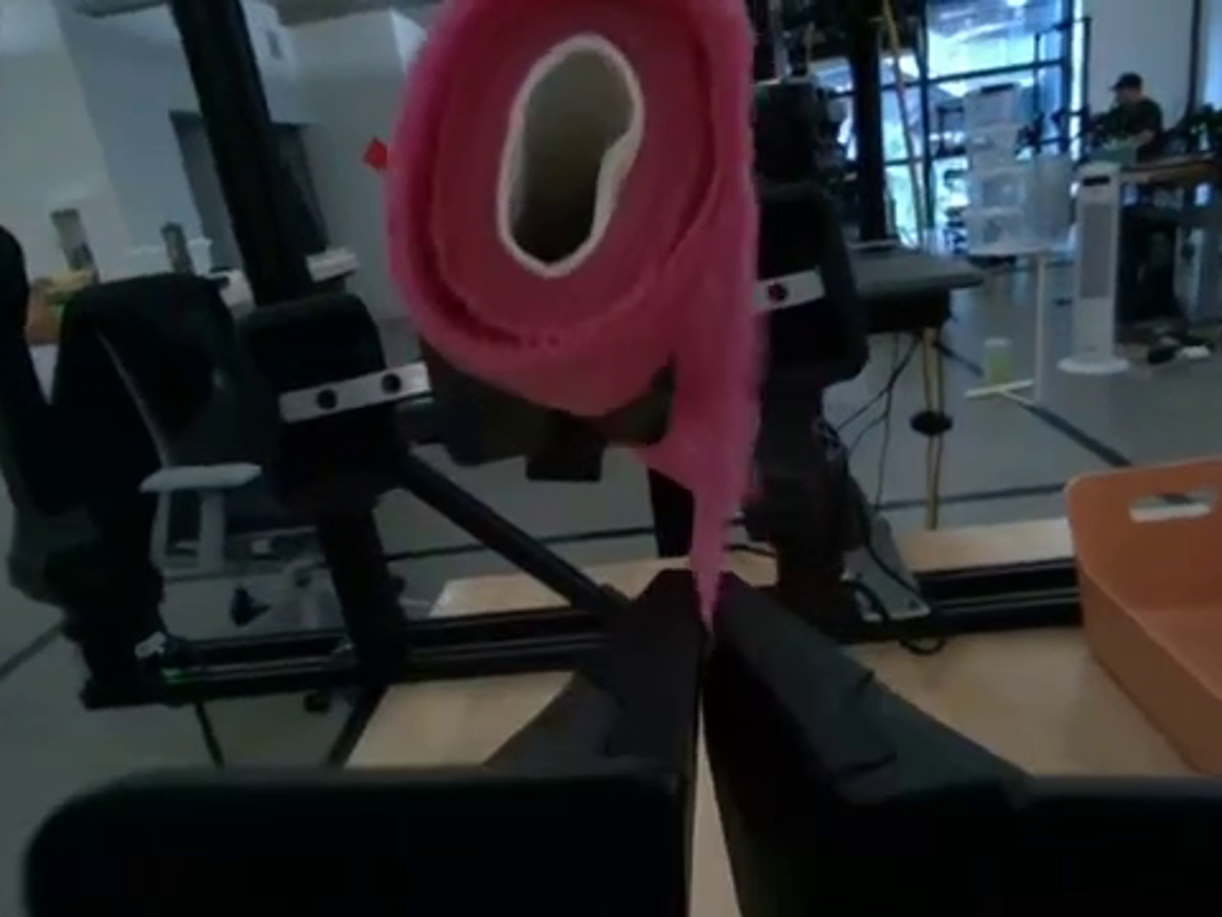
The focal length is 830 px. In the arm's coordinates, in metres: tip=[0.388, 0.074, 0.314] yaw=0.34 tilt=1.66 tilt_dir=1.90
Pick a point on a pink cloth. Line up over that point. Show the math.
Pink cloth: at (568, 340)
Where the gripper would land: (698, 602)
Error right in the picture ≈ -0.010 m
Error up in the picture ≈ -0.008 m (measured parallel to the ground, though from here the point appears above the landing spot)
Picture right, in the arm's axes = (cos(yaw), sin(yaw)) = (cos(0.34), sin(0.34)) = (0.943, 0.333)
Picture up, in the arm's axes = (-sin(yaw), cos(yaw)) = (-0.333, 0.943)
Move = error right · picture right + error up · picture up = -0.010 · (0.943, 0.333) + (-0.008) · (-0.333, 0.943) = (-0.007, -0.011) m
Goal = tip + move = (0.388, 0.074) + (-0.007, -0.011) = (0.381, 0.063) m
Distance to move = √((-0.007)² + (-0.011)²) = 0.013 m
Lined up to begin with (within 0.02 m)? 0.013 < 0.02, so yes
